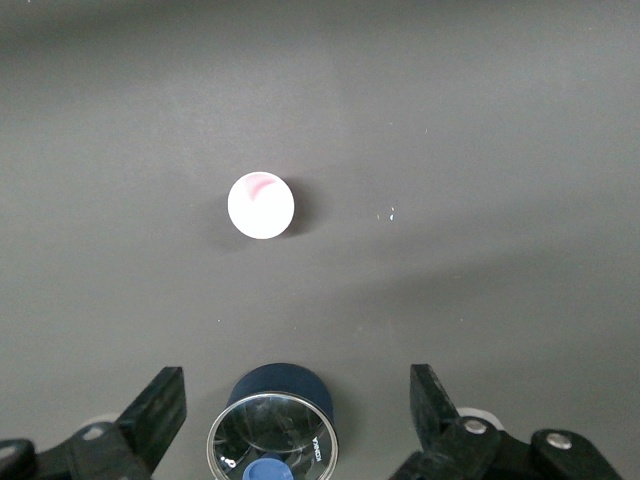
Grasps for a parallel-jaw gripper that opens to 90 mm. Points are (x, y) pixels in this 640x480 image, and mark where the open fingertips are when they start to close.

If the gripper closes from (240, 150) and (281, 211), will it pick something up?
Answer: No

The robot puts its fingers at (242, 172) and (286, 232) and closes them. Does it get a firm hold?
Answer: Yes

